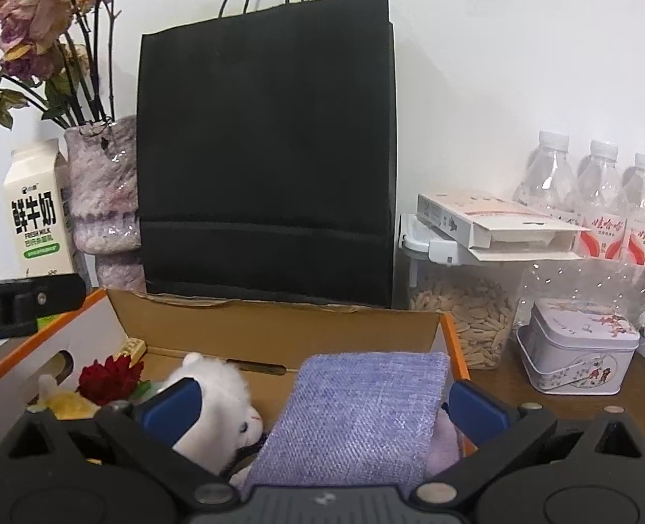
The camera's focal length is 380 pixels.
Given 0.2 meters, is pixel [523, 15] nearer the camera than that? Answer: no
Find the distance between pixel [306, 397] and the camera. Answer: 21.3 centimeters
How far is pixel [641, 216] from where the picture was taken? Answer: 30.0 centimeters
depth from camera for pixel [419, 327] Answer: 29.6 centimeters
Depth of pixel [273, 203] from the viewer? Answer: 32.3 centimeters
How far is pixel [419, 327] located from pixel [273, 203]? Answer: 16.0 centimeters
